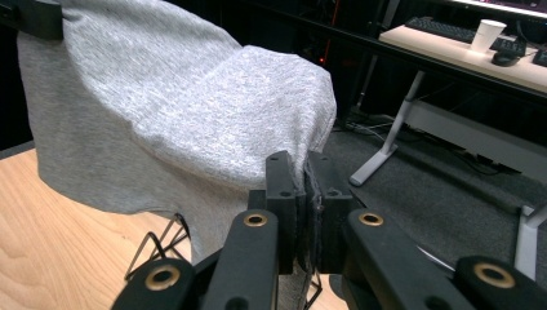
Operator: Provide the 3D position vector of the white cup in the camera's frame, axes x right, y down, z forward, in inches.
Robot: 29.1, -16.3, 37.8
